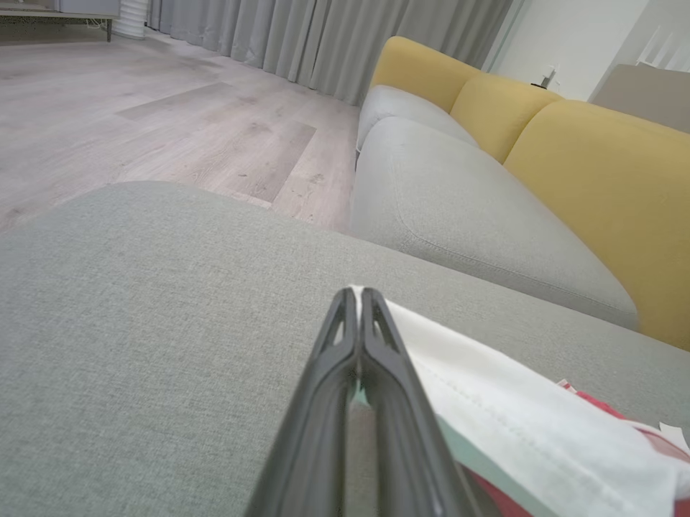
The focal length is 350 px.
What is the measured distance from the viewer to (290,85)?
10.489 ft

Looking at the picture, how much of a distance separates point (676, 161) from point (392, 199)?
67.6 cm

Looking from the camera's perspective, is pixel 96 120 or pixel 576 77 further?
pixel 576 77

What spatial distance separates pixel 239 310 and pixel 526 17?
3317mm

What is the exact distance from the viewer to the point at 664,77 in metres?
1.21

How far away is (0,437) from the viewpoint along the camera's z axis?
154mm

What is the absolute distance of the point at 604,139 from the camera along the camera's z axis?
3.296ft

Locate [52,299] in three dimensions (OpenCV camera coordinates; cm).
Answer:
(-18.8, 2.7, 22.6)

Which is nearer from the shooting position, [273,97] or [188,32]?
[273,97]

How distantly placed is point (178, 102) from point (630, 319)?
1996 mm

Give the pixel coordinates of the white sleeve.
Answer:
[517, 424]

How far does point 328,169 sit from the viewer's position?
169.5 centimetres

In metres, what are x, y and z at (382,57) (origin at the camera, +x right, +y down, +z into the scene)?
(0.273, -1.458, 2.573)

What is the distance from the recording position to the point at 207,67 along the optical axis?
8.664ft

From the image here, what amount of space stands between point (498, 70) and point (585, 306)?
283.5cm

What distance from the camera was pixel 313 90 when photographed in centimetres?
334.8

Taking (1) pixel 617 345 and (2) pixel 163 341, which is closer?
(2) pixel 163 341

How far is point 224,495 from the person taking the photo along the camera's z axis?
16.0 cm
